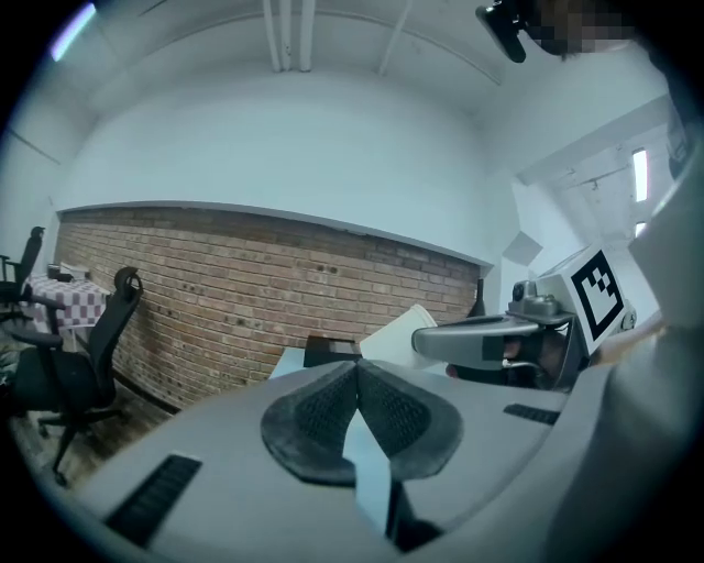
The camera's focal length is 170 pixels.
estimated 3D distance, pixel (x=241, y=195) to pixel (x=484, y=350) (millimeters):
992
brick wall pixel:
(x=220, y=286)
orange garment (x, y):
not in the image
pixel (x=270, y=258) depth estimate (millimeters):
821
